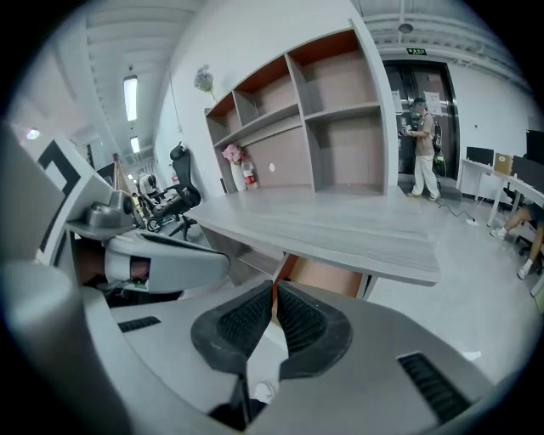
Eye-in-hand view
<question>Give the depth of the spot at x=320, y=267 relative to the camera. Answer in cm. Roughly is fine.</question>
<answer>Its depth is about 31 cm.</answer>
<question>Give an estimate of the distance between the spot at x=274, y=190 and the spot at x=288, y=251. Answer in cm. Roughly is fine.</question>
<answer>Looks like 46 cm.</answer>
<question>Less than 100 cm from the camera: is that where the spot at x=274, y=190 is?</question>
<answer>Yep</answer>
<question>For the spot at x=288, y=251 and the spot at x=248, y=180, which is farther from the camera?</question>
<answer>The more distant is the spot at x=248, y=180.</answer>
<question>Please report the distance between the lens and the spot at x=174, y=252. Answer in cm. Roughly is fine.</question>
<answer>About 8 cm.</answer>
